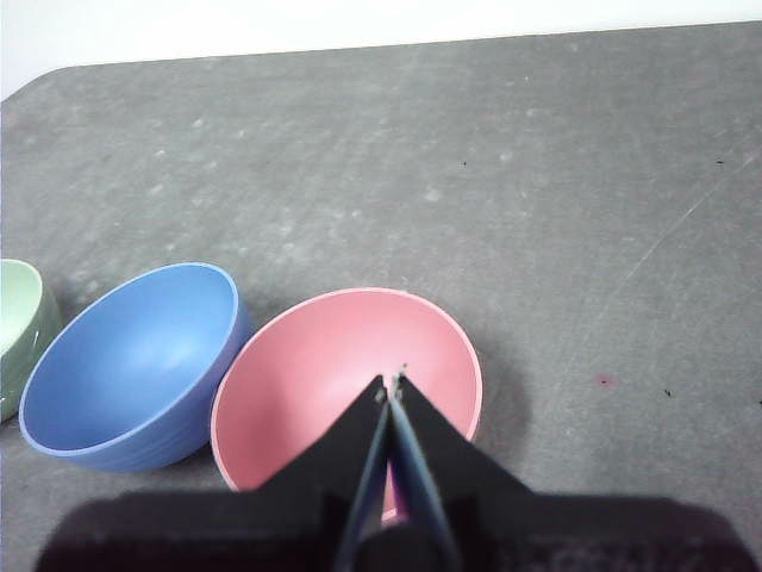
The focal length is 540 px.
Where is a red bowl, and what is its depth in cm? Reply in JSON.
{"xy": [305, 366], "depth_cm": 35.4}
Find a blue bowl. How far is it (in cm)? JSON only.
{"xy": [117, 398], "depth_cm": 38.3}
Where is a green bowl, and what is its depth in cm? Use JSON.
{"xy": [19, 303], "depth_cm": 44.4}
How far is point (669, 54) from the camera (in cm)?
61.2
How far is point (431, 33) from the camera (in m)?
0.740
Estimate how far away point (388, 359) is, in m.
0.357
